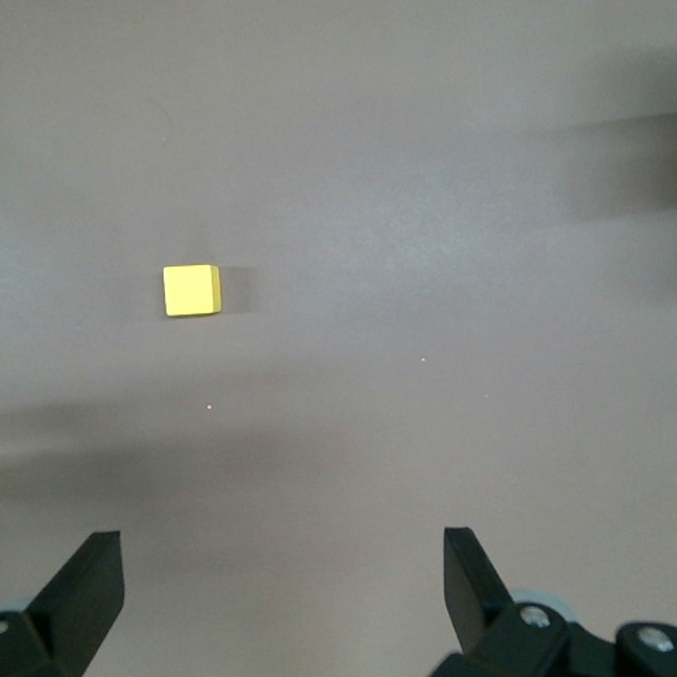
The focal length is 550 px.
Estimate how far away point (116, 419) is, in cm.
62.2
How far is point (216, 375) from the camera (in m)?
0.616
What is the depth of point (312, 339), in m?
0.610
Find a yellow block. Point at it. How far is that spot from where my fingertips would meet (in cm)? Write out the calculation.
Where the fingertips would meet: pixel (283, 539), depth ≈ 16.4 cm
Yellow block: pixel (192, 285), depth ≈ 55.7 cm
Forward = object depth - fingertip depth = 55.7 - 16.4 = 39.3 cm
Right of the fingertips ≈ -11.9 cm
Down from the fingertips ≈ -11.6 cm
Distance = √(forward² + right² + down²) = √(39.3² + (-11.9)² + (-11.6)²) = 42.7 cm
